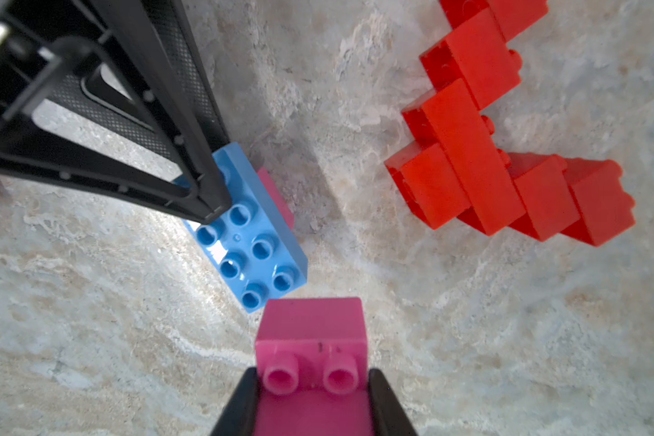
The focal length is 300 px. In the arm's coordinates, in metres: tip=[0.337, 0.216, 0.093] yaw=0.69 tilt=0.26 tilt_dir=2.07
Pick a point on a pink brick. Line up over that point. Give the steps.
Pink brick: at (312, 329)
Going straight down, the gripper lands at: (322, 385)
Error right in the picture ≈ -0.003 m
Error up in the picture ≈ 0.020 m
Picture right, in the arm's axes = (cos(yaw), sin(yaw)) = (cos(0.69), sin(0.69)) = (0.771, 0.637)
Picture up, in the arm's axes = (-sin(yaw), cos(yaw)) = (-0.637, 0.771)
Move = error right * picture right + error up * picture up = -0.003 * (0.771, 0.637) + 0.020 * (-0.637, 0.771) = (-0.015, 0.014) m
Goal = tip + move = (0.337, 0.216) + (-0.015, 0.014) = (0.322, 0.230) m
Distance to move = sqrt((-0.015)^2 + 0.014^2) = 0.021 m
Lined up before moving (within 0.02 m)? 0.021 >= 0.02, so no
